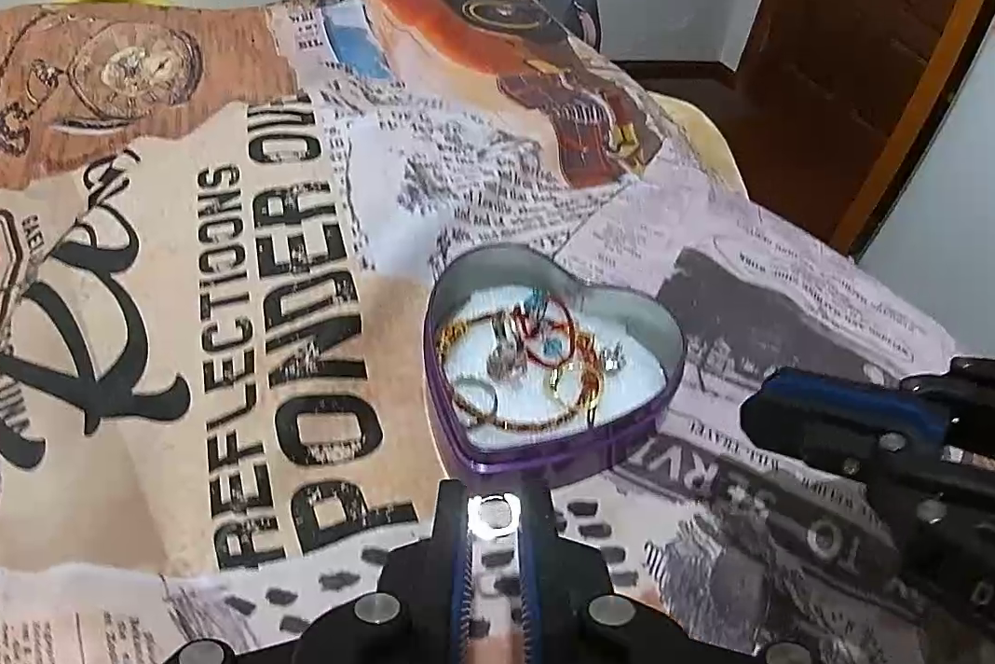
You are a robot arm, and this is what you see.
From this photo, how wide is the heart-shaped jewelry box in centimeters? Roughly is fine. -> 10 cm
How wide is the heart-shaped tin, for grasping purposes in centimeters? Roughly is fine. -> 10 cm
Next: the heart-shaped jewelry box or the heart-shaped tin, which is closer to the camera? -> the heart-shaped tin
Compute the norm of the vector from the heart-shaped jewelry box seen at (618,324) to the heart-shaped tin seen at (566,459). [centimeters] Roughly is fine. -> 7 cm
